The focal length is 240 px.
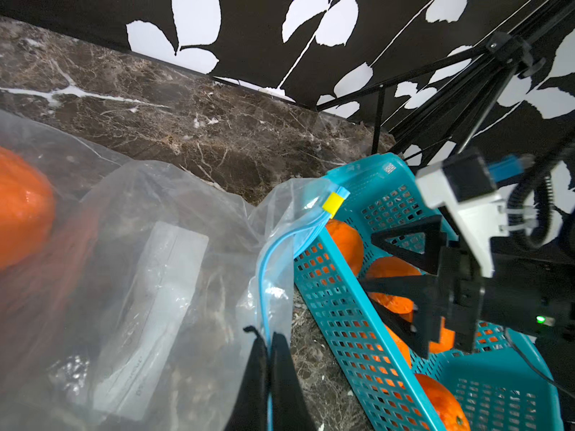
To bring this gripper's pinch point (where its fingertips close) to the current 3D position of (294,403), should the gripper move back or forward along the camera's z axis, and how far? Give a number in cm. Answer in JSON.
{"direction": "back", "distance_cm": 3.2}

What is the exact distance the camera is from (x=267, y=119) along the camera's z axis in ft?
1.388

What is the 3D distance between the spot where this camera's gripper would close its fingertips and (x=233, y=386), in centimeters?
16.0

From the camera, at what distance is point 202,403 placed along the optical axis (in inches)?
7.82

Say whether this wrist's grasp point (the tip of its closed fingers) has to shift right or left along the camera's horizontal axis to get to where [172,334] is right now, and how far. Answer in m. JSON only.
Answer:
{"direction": "left", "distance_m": 0.092}

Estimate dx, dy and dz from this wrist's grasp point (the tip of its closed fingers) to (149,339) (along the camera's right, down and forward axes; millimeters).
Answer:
(-106, 49, 97)

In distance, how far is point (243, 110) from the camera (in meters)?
0.395

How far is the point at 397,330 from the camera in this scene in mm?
230

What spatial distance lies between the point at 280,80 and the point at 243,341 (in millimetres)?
449

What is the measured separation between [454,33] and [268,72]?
16.19 inches

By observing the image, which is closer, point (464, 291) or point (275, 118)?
point (464, 291)

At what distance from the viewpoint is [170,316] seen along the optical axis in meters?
0.209

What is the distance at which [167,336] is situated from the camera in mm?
202

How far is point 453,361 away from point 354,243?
0.268 m

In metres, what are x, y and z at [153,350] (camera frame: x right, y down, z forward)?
(-0.111, 0.104, 0.192)

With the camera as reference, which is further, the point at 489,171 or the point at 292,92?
the point at 292,92

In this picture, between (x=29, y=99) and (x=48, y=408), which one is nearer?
(x=48, y=408)

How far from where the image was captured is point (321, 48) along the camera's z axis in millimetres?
456

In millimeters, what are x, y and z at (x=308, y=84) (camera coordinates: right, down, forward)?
(41, -264, 519)

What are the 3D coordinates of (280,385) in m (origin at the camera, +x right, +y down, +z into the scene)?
(-0.003, 0.045, 0.069)

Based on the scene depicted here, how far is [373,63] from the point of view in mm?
532

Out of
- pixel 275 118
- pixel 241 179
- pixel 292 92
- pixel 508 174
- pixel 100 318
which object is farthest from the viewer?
pixel 292 92

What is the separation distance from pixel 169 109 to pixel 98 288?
0.733 ft

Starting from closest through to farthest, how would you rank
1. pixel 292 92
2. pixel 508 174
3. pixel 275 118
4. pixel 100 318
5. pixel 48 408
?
1. pixel 48 408
2. pixel 100 318
3. pixel 508 174
4. pixel 275 118
5. pixel 292 92

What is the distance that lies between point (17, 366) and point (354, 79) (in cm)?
64.7

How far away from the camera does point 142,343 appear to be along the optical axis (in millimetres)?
189

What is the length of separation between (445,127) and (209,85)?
66.0cm
